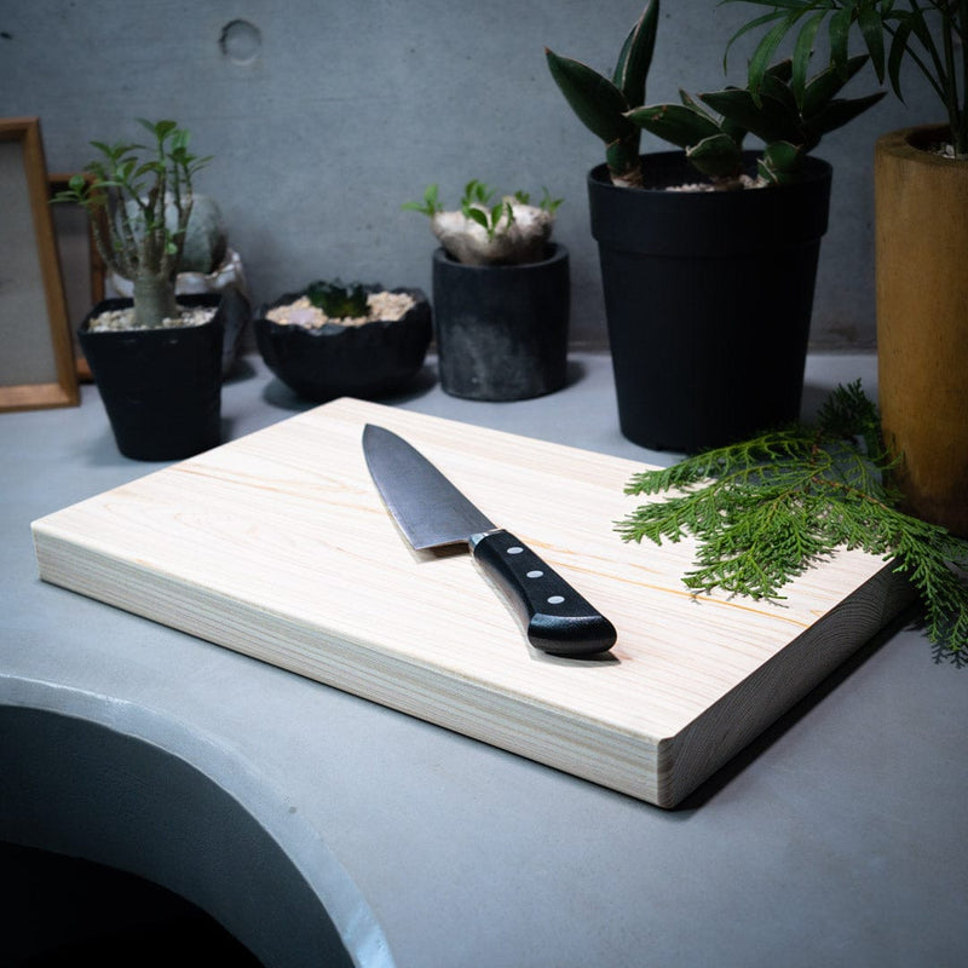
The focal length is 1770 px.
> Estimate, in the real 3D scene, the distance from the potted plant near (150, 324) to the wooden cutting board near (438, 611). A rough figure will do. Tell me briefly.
Around 38 cm.
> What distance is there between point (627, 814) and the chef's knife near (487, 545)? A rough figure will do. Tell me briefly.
Straight line: 18 cm.
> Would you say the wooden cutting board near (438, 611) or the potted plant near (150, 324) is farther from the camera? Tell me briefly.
Looks like the potted plant.
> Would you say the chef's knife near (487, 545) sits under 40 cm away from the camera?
no
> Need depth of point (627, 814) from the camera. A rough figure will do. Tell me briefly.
Depth: 82 cm.
